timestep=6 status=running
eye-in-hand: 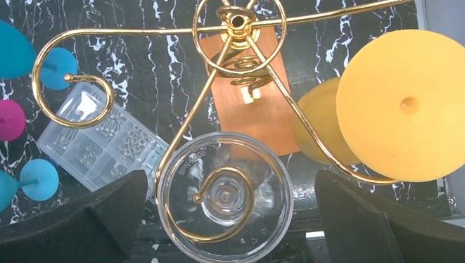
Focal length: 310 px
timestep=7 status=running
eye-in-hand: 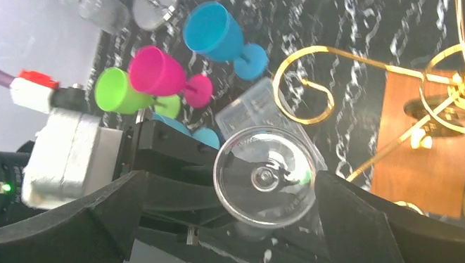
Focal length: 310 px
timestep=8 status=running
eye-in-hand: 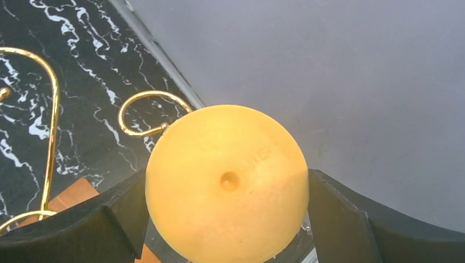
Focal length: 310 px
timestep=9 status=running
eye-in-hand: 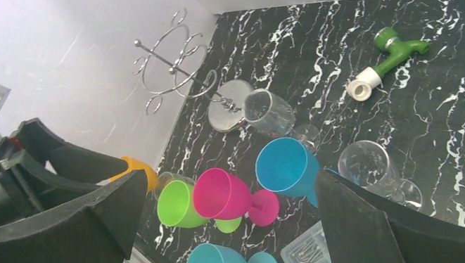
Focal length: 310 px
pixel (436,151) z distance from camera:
470 mm
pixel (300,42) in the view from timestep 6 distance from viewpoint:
494 mm
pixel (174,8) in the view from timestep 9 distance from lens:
901 mm
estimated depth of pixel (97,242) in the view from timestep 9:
96 mm
